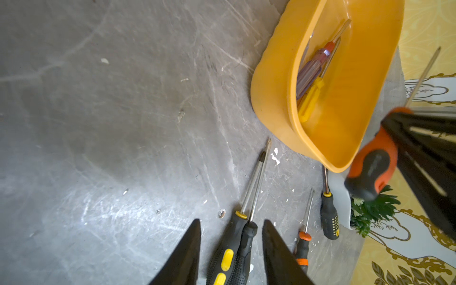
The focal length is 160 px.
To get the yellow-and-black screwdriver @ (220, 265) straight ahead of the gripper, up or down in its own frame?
down
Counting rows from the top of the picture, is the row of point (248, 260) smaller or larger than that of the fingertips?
larger
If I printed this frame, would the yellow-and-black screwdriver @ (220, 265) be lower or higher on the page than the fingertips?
lower
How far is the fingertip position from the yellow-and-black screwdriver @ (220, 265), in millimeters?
106
